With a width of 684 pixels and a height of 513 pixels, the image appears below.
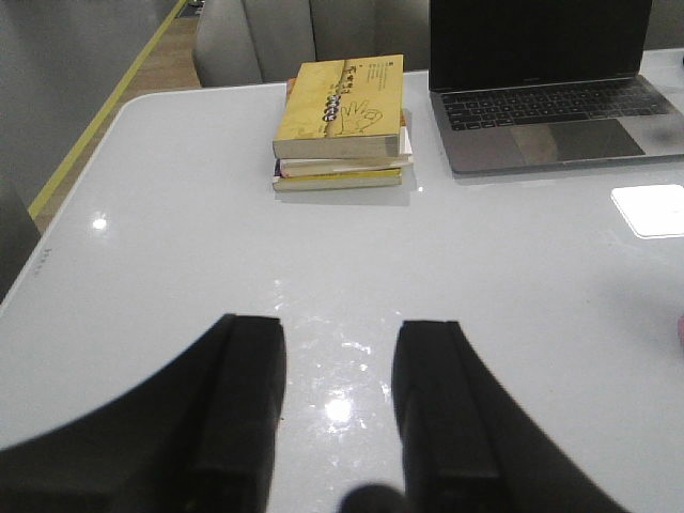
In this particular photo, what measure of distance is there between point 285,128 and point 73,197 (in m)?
0.282

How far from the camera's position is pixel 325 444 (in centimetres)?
38.6

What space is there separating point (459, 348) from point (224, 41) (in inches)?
39.42

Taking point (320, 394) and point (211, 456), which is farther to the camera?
point (320, 394)

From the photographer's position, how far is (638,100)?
2.300 feet

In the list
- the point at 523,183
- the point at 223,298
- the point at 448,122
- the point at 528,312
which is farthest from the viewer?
the point at 448,122

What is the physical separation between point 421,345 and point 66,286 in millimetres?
523

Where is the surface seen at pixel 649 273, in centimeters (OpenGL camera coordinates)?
(28.1, -3.7, -48.6)

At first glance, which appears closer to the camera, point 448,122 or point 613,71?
point 448,122

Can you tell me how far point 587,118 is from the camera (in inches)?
26.72

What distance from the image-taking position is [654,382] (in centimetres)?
40.3

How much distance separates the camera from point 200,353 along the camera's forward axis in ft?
0.314

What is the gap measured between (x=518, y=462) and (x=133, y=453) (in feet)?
0.168

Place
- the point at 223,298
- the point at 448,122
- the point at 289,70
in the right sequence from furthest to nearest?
the point at 289,70
the point at 448,122
the point at 223,298

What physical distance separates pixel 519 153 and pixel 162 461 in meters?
0.626

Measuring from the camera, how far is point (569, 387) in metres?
0.405

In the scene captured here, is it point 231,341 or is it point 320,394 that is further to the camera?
point 320,394

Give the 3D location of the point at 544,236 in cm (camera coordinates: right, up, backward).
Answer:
(20.4, -0.4, -53.3)

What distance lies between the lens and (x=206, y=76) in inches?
38.94

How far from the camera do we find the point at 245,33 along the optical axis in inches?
40.56

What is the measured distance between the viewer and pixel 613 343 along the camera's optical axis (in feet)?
1.416

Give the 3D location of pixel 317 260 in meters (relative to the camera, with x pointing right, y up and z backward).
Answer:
(-0.026, -0.028, -0.535)

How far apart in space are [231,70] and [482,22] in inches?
19.83
